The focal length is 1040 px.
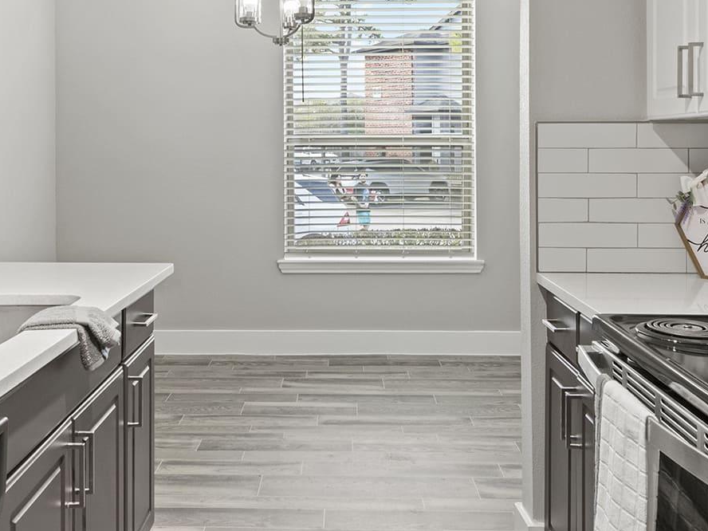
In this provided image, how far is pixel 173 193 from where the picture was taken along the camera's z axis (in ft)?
19.9

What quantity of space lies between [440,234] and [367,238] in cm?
43

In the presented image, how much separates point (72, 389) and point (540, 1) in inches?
72.4

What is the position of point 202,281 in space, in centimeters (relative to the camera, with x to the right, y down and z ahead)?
(-90, 8, 612)

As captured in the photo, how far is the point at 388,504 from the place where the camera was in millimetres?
3819

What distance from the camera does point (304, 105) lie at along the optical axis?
19.9ft

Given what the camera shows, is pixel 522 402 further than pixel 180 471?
No

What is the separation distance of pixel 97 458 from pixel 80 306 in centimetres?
46

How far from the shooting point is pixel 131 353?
9.66ft

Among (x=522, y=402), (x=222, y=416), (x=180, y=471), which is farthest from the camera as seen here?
(x=222, y=416)

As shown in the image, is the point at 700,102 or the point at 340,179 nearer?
the point at 700,102

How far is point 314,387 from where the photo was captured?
547 cm

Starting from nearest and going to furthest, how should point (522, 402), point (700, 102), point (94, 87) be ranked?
point (700, 102), point (522, 402), point (94, 87)

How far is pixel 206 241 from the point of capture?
6.10m

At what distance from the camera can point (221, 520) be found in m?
3.66

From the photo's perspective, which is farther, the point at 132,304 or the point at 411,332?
the point at 411,332

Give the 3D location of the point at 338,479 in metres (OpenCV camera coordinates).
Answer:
(-0.07, 0.80, 4.07)

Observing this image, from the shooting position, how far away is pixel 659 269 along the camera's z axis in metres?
3.26

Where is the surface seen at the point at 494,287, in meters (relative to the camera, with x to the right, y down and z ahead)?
(0.81, 0.11, 6.19)

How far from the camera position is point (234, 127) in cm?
603

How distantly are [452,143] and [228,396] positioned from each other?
2.02 m

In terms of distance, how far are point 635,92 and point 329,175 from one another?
10.2 ft

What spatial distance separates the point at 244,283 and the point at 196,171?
714mm
